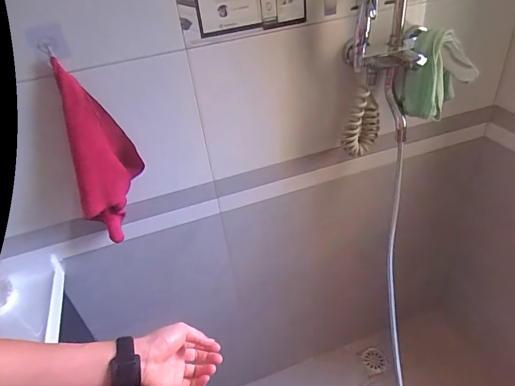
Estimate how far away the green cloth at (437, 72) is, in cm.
77.5
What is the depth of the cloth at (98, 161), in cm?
72.0
